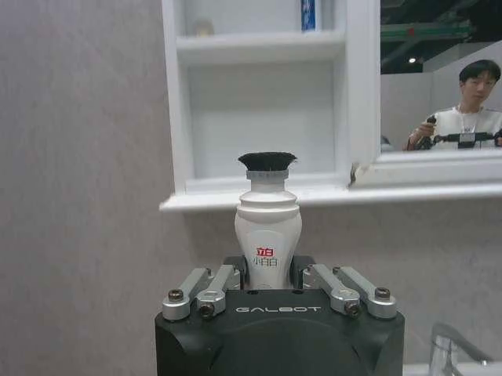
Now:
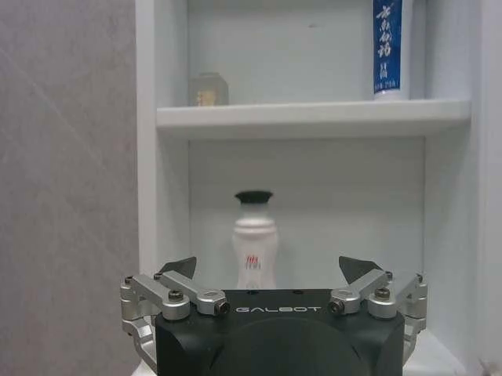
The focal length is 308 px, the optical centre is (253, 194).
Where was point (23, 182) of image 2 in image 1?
[68, 103]
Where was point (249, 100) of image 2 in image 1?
[229, 37]
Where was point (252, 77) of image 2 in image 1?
[231, 20]
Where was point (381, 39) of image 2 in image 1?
out of view
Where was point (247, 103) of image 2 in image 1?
[228, 38]
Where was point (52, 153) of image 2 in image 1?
[89, 81]
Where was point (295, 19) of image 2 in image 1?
out of view
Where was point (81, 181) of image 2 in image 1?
[113, 100]
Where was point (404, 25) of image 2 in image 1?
out of view
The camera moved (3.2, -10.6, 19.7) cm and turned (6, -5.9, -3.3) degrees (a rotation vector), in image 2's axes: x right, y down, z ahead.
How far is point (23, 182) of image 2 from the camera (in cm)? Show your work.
In image 1: (68, 103)
Lens distortion: small
Without the rotation = (68, 103) rotated by (-6, 5.9, 3.3) degrees = (117, 132)
Shift in x = 117 - 23 = 94 px
Pixels from centre = 117 - 253 = -136 px
Depth = (focal length · move right - pixels from centre · move ahead) / shift = (308 · 3.2 - (-136) · 19.7) / 94 = (985.6 - (-2679.2)) / 94 = 3664.8 / 94 = 39.0 cm
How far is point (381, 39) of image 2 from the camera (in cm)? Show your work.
In image 1: out of view, so can't triangulate
Estimated depth ≈ 30.3 cm
